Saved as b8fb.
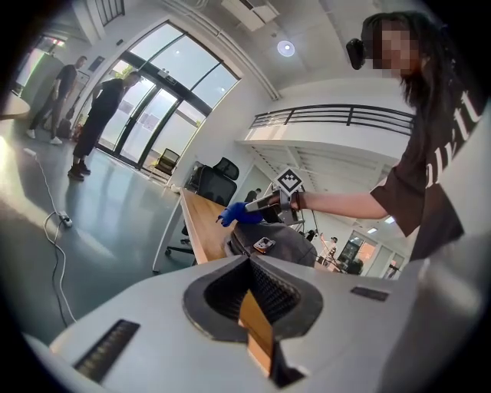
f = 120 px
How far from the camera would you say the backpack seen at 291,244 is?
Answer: Roughly 0.36 m
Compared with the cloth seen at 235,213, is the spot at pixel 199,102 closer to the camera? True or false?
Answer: False
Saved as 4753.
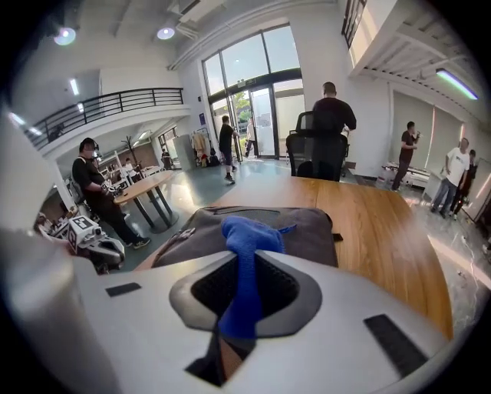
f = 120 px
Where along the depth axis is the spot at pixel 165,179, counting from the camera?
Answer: Roughly 1.43 m
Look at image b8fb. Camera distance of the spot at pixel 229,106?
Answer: Roughly 3.21 m
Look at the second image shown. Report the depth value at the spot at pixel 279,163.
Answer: Roughly 3.58 m
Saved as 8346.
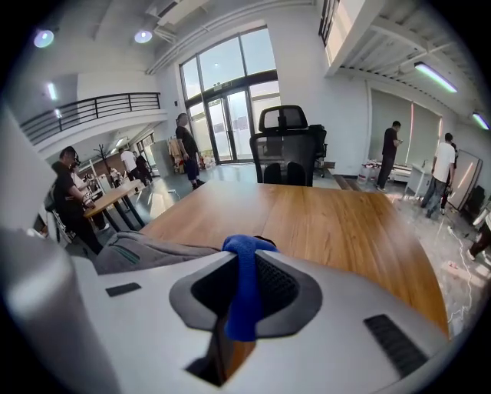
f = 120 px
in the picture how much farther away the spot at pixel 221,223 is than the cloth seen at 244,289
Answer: Roughly 0.30 m
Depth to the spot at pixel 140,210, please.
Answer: Roughly 2.14 m
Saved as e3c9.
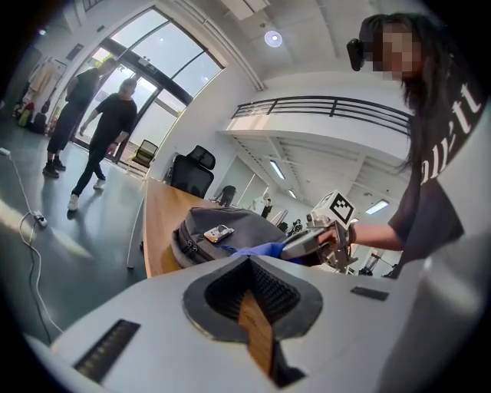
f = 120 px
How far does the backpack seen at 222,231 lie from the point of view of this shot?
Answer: Roughly 0.30 m
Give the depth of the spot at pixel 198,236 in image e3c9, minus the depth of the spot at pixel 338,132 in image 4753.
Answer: -0.50 m
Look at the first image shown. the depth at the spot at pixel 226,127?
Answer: Roughly 3.43 m
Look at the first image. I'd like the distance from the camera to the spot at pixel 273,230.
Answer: Roughly 0.42 m
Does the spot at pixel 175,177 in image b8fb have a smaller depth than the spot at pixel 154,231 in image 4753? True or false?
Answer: False
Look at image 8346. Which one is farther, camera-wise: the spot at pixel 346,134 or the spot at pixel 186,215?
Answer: The spot at pixel 346,134
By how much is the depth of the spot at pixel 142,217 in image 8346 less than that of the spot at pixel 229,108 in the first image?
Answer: 1.36 m
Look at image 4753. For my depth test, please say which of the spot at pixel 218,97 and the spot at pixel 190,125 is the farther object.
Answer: The spot at pixel 190,125
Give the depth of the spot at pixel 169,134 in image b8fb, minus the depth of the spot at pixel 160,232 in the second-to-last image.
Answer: 2.46 m
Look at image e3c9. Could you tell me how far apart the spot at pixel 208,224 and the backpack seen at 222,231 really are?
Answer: Roughly 0.05 m
